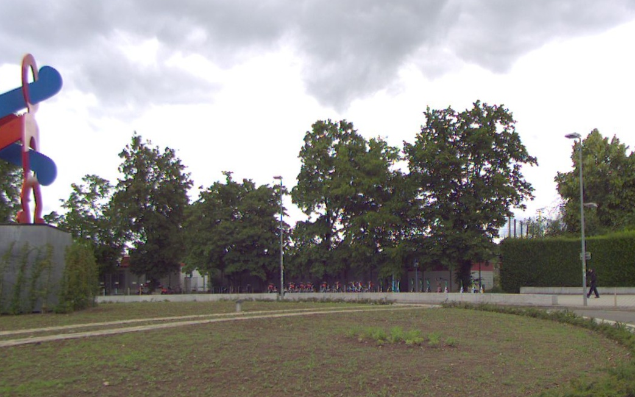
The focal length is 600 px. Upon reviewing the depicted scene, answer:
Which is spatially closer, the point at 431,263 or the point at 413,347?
the point at 413,347

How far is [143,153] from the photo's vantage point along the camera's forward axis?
64.9m

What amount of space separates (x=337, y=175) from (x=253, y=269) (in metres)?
11.8

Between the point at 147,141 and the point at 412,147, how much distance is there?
1304 inches

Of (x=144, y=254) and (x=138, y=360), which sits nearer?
(x=138, y=360)

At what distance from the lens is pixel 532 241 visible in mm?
42851

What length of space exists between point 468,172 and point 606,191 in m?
14.3

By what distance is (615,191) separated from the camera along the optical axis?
173 feet

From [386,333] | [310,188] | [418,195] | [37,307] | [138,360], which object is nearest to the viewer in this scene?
[138,360]

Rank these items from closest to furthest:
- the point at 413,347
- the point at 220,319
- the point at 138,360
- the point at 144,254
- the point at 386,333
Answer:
1. the point at 138,360
2. the point at 413,347
3. the point at 386,333
4. the point at 220,319
5. the point at 144,254

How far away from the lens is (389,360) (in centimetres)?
834

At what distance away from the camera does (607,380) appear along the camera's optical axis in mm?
6558

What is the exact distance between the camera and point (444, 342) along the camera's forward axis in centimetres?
1052

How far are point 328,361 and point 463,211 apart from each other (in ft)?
126

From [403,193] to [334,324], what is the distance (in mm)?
37432

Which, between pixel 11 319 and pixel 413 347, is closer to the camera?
pixel 413 347

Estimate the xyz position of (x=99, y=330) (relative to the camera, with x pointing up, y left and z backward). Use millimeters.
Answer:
(-2252, 3861, -10635)

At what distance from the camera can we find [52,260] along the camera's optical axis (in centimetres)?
1644

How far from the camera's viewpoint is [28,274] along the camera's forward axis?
16.2 metres

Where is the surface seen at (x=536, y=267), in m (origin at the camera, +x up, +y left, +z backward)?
(-4.76, -15.84, -42.57)

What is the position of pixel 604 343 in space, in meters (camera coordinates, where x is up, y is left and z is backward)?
(-2.72, -5.64, -11.38)

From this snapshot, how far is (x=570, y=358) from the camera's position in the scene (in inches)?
362

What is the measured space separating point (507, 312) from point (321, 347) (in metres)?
10.8
